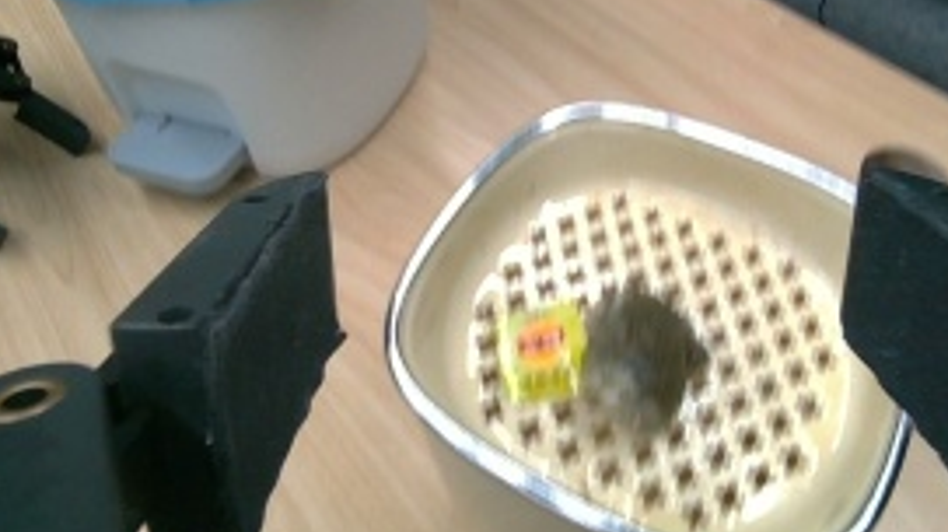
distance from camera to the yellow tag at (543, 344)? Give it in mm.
235 millimetres or so.
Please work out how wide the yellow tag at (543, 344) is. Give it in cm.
That'd be about 2.5 centimetres.
